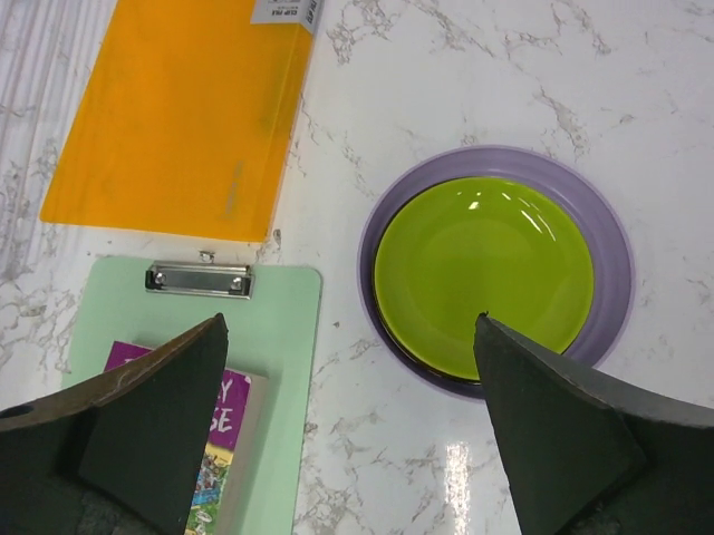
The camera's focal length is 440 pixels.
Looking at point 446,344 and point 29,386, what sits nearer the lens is point 446,344.
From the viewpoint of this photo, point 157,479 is 9.8 centimeters away.
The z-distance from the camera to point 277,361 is 34.9 centimeters.
